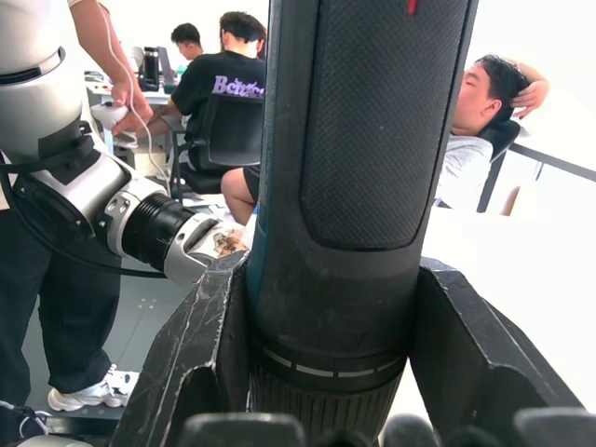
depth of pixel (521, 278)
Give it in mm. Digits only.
458
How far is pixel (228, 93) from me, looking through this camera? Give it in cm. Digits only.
133.1
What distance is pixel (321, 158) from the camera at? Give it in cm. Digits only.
6.2
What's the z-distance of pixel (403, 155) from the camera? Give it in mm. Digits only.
62
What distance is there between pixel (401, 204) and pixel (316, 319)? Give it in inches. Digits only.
1.1
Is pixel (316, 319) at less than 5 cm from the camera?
No
